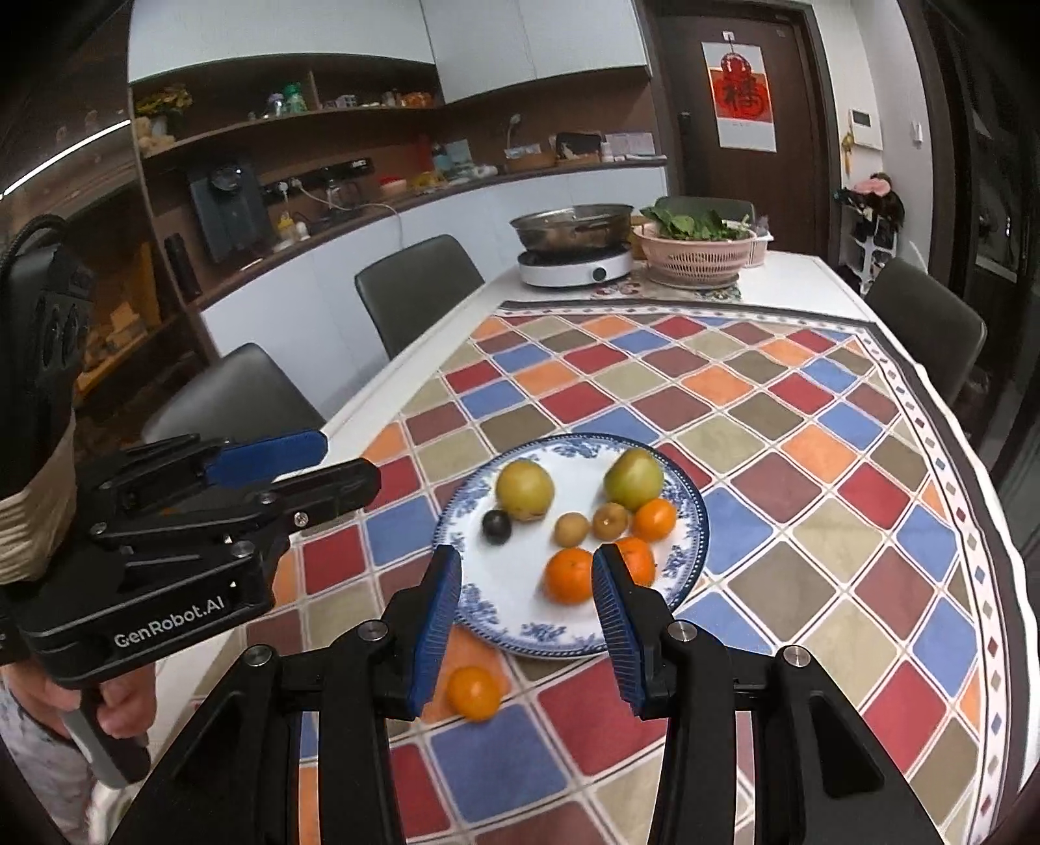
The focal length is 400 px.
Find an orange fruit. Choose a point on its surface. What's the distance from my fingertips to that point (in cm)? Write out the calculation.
Where the fingertips would meet: at (529, 558), depth ≈ 12.9 cm
Orange fruit: at (569, 570), depth ≈ 25.1 cm
Forward = object depth - fingertip depth = 25.1 - 12.9 = 12.2 cm
Right of the fingertips ≈ 2.7 cm
Down from the fingertips ≈ 4.3 cm
Distance = √(forward² + right² + down²) = √(12.2² + 2.7² + 4.3²) = 13.2 cm
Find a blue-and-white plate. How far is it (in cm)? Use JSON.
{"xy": [504, 606], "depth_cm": 26.8}
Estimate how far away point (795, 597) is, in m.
0.22
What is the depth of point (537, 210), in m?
1.73
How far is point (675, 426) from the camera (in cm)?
39.0
